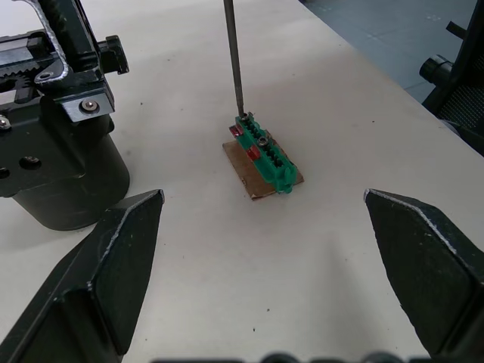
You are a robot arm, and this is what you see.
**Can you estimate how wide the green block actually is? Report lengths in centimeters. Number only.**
1.4

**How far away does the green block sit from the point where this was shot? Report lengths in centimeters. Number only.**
13.2

